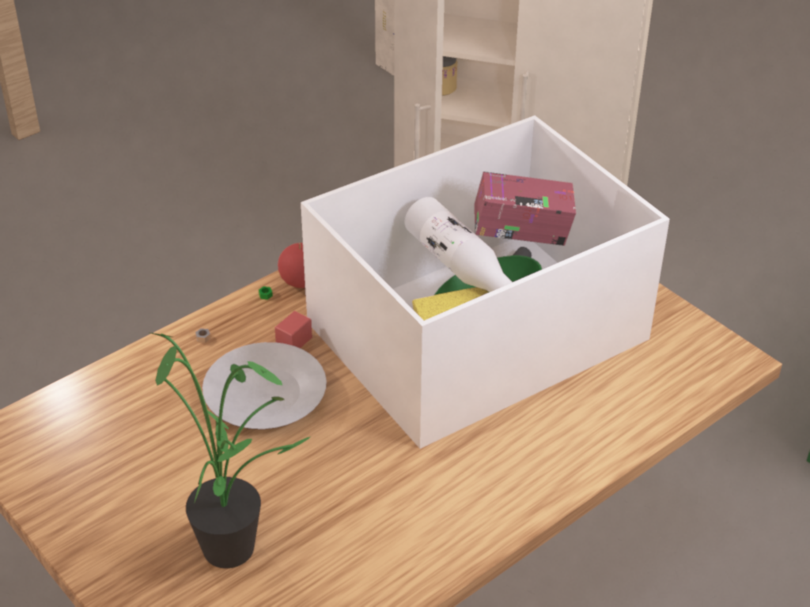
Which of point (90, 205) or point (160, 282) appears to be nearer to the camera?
point (160, 282)

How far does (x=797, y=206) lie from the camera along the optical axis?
351.8 centimetres

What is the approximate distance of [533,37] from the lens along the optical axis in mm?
2994

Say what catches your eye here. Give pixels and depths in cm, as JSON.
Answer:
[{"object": "block", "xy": [294, 330], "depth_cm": 193.5}]

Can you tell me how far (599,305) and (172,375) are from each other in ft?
1.986

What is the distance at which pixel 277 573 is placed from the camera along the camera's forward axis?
1661mm

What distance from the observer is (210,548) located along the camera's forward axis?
1.634m

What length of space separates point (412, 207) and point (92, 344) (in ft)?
4.567

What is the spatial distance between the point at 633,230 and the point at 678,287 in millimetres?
1406

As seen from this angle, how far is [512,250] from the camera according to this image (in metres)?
2.132

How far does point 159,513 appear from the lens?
1.731 m

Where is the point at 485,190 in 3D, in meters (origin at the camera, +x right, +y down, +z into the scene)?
(0.110, -0.154, 1.864)

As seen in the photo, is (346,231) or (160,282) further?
(160,282)

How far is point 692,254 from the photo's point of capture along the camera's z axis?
3.366m

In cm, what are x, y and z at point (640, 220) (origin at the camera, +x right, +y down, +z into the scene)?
(32.5, -11.4, 188.6)

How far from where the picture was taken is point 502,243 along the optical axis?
2.145 m

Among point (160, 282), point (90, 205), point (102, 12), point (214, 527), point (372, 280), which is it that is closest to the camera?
point (214, 527)

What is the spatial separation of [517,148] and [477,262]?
267 mm
